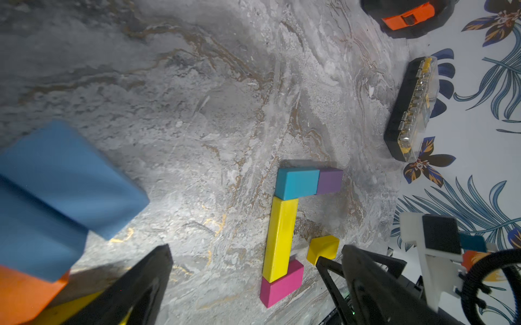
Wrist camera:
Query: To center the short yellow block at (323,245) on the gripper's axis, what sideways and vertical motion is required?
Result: Right 9.6 centimeters; down 14.0 centimeters
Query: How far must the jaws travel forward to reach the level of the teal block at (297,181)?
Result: 10.4 centimeters
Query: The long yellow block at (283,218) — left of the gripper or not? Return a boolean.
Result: False
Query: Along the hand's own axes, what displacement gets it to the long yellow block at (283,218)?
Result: Right 2.9 centimeters; down 5.8 centimeters; forward 8.4 centimeters
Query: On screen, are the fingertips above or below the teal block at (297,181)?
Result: Below
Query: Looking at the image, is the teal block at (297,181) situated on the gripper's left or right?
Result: Right
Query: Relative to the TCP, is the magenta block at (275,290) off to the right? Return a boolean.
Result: True
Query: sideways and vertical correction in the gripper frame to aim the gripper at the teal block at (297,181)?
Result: Right 4.5 centimeters; down 2.7 centimeters
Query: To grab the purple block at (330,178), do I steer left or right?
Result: Right
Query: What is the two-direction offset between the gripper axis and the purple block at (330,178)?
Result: Right 9.8 centimeters; down 4.9 centimeters
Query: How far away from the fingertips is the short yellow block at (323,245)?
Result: 20.6 centimeters
